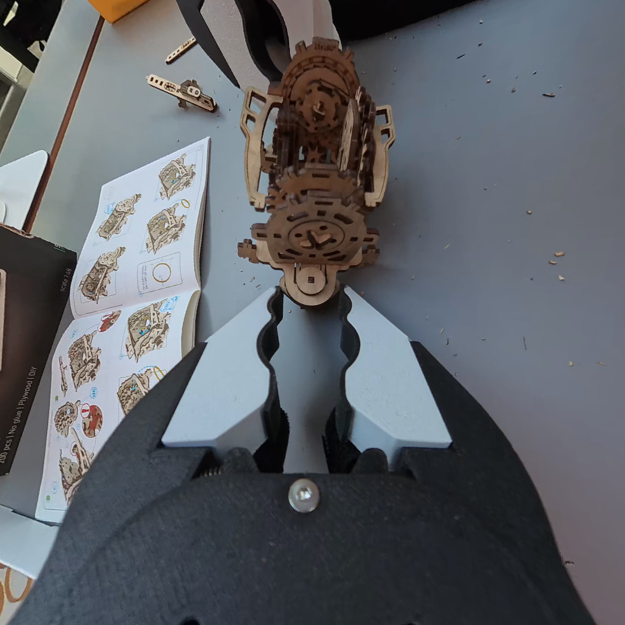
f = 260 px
[request] Is the gap between the camera and point (x=436, y=7) smaller than 4 inches? (Y/N)
[reply] N
[request] Tell me the distance between the camera and point (x=312, y=230). Measure in inches.
[reply] 4.1
[request] What's the distance to point (x=62, y=234) from the camera position (inches)?
[reply] 11.3
[request] Point (x=72, y=159) is further than point (x=312, y=267) by how much (inches)?
[reply] 7.8
[request] Range to point (x=21, y=583) (inches)?
[reply] 7.1
[request] How far does point (x=178, y=276) lie from the point of view of this shot (inches)?
[reply] 7.9
